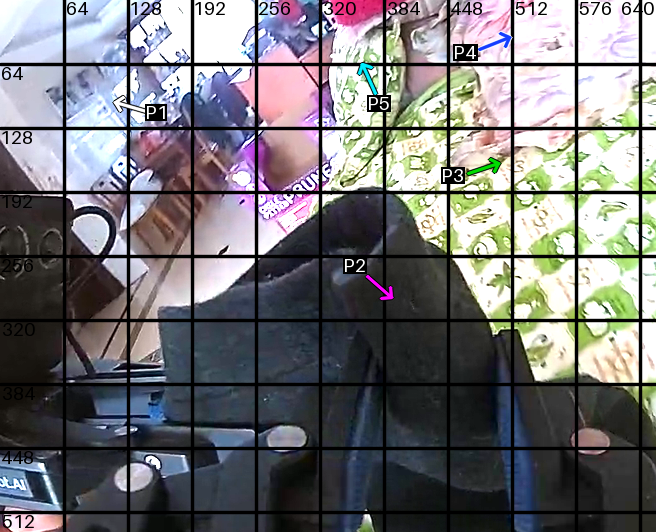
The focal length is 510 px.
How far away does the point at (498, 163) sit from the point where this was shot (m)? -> Looking through the camera, the point at (498, 163) is about 0.47 meters away.
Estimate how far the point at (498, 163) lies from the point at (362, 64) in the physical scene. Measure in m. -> The point at (498, 163) lies at a distance from the point at (362, 64) of about 0.25 meters.
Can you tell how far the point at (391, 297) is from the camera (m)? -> The picture puts the point at (391, 297) at a depth of 0.11 meters.
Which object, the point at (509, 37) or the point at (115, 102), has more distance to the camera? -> Between the point at (509, 37) and the point at (115, 102), the one lying at greater depth is the point at (115, 102).
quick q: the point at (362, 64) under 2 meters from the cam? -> Yes.
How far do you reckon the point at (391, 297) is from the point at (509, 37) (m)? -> A string stretched from the point at (391, 297) to the point at (509, 37) would measure 0.47 meters.
